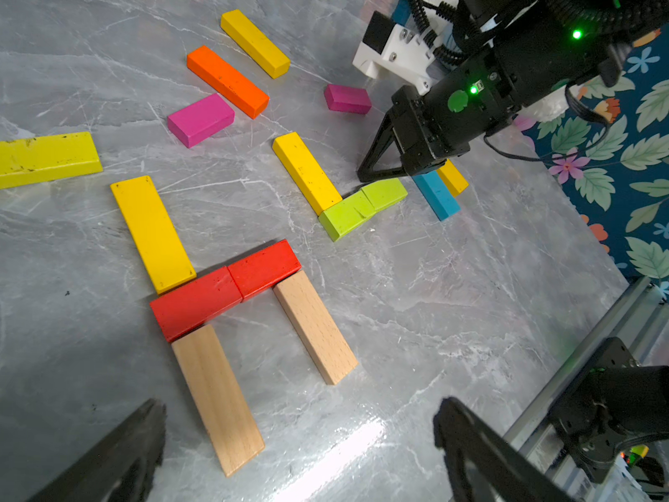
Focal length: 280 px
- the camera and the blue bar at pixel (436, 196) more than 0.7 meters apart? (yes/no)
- no
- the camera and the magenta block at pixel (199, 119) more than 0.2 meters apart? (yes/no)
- yes
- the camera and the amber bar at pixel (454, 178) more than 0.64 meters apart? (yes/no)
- no
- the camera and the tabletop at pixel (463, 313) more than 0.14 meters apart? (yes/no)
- yes
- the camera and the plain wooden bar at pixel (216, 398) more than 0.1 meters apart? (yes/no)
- yes
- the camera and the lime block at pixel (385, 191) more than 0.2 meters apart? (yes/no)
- yes
